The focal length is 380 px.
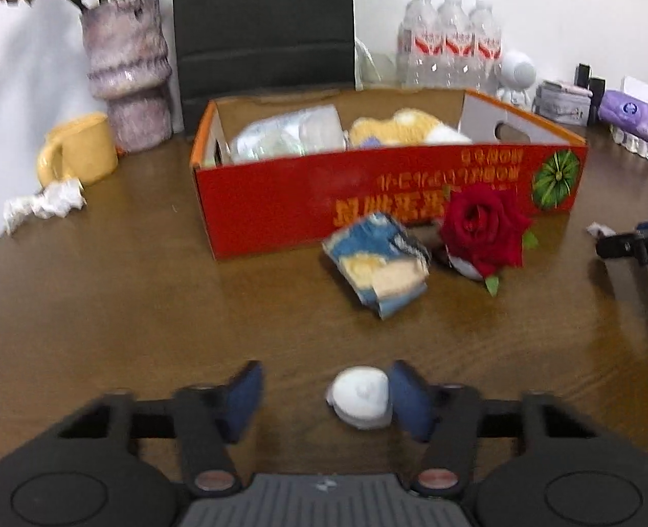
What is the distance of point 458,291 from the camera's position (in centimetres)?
23.1

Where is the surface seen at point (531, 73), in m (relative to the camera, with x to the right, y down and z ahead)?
(0.399, -0.371, 0.597)

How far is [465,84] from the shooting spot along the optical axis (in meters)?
0.629

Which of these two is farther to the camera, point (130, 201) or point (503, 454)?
point (130, 201)

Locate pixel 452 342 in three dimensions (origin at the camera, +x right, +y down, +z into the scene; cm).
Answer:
(7.0, 4.2, 19.7)

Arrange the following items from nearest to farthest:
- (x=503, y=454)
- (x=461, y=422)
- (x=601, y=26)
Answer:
(x=461, y=422), (x=503, y=454), (x=601, y=26)

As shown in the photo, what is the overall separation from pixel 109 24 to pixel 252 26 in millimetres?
208

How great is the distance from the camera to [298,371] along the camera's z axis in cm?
18.7

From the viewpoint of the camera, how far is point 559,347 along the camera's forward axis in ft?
0.612

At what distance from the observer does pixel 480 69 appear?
1.988 feet

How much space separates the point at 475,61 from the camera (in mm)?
594

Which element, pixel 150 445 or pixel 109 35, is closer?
pixel 150 445

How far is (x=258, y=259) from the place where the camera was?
0.268 m

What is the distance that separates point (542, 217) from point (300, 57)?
392 mm

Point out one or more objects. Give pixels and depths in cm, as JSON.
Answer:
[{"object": "tabletop", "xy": [125, 290], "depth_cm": 24.7}, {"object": "blue-and-yellow pouch", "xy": [378, 265], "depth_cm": 22.3}]

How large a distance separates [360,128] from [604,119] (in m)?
0.595

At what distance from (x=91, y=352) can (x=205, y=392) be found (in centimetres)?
15.1

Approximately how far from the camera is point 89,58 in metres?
0.426
